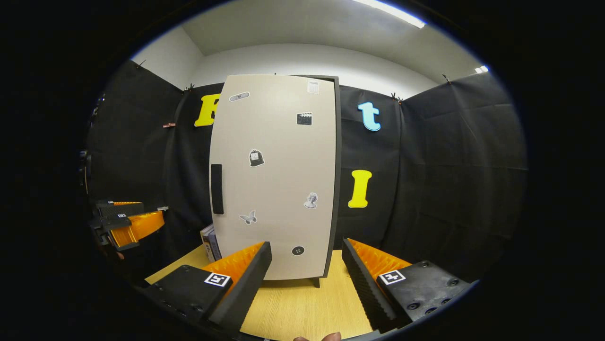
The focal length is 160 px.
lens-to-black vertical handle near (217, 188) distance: 355 millimeters
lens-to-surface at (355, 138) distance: 1060 millimeters
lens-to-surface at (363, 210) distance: 1099 millimeters
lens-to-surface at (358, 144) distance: 1066 millimeters
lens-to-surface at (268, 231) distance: 406 millimeters
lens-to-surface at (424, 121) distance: 774 millimeters
